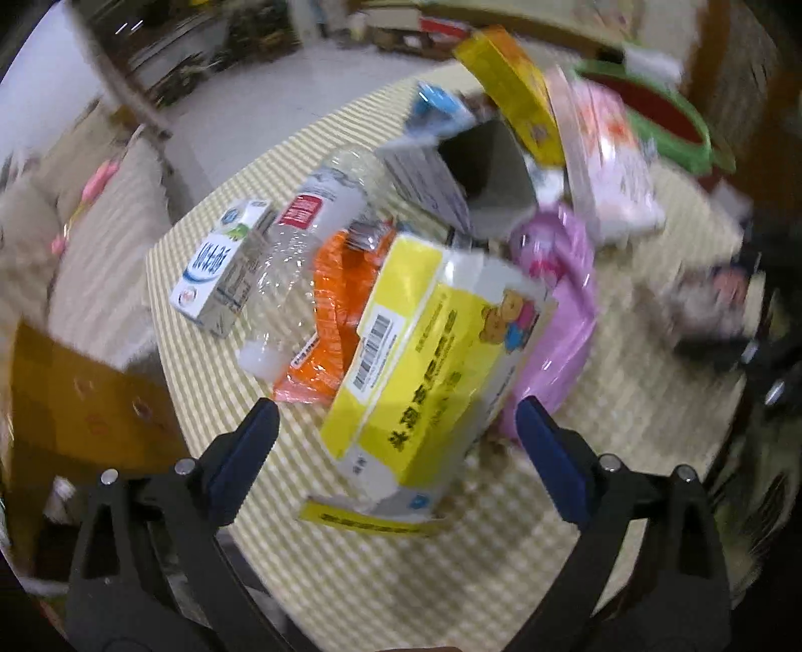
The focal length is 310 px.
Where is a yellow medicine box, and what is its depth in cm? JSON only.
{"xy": [430, 361], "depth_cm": 12.2}
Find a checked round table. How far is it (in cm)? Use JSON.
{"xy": [501, 535], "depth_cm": 13.9}
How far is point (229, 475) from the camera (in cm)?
6.6
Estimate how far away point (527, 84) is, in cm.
18.7
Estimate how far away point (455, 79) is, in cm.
35.1
